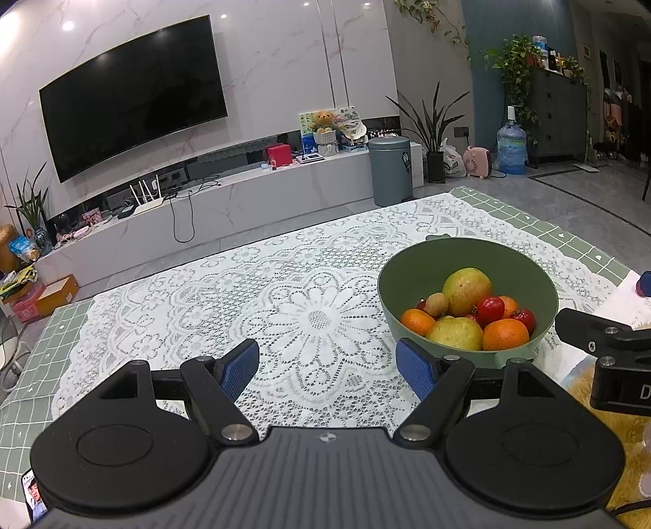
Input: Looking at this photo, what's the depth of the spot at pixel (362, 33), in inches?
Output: The camera sees the spot at pixel (362, 33) at a depth of 63.2 inches.
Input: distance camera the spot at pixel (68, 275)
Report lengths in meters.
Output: From where the picture was taken, the spot at pixel (68, 275) is about 1.479 meters away.
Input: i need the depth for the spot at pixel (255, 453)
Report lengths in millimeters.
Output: The range from the camera to the spot at pixel (255, 453) is 53 millimeters.
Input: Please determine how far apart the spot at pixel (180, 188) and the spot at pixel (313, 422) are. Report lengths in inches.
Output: The direct distance between the spot at pixel (180, 188) and the spot at pixel (313, 422) works out to 73.2 inches.
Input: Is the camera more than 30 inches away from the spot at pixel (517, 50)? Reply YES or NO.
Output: YES
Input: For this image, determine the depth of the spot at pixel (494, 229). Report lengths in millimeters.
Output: The depth of the spot at pixel (494, 229) is 540 millimeters.
